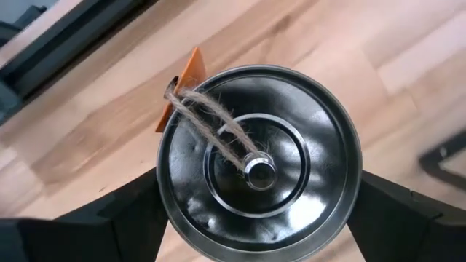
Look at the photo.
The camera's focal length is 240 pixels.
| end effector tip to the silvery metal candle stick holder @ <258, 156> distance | 29 mm. |
